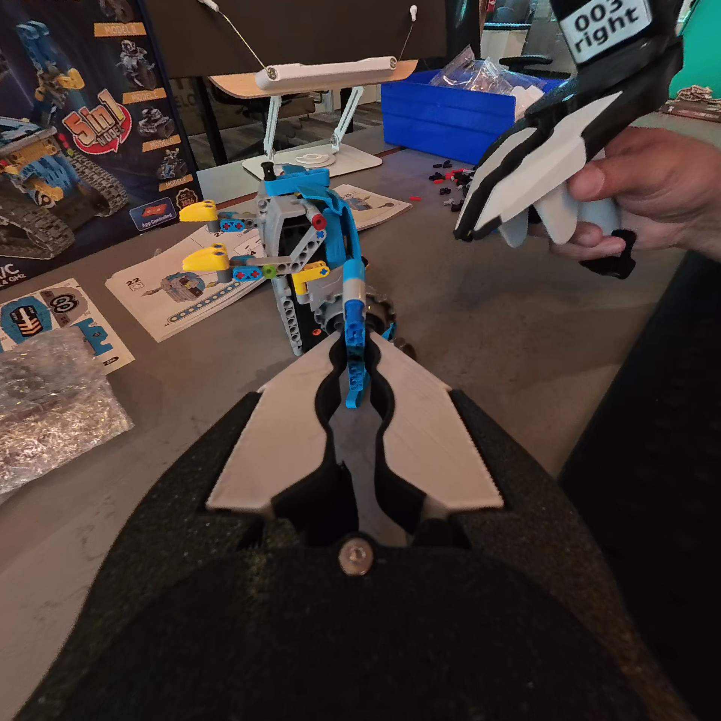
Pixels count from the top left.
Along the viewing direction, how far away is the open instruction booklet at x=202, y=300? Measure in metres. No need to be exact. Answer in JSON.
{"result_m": 0.29}
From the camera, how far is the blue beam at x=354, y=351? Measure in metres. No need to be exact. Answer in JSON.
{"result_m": 0.12}
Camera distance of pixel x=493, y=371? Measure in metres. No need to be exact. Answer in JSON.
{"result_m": 0.24}
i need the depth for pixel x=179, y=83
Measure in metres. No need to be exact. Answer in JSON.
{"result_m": 2.20}
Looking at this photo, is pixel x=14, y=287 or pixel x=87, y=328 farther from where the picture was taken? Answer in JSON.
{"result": "pixel x=14, y=287"}
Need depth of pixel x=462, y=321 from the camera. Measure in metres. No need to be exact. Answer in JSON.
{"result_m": 0.27}
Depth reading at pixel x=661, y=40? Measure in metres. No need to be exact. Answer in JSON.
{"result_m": 0.16}
